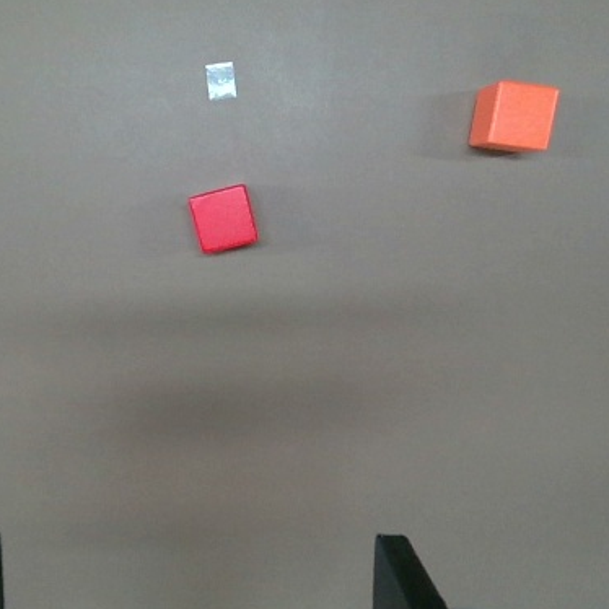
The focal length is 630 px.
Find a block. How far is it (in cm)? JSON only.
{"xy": [515, 111], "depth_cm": 49.6}
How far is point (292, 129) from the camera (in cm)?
55.0
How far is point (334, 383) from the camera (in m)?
0.599
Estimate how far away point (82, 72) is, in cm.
54.3
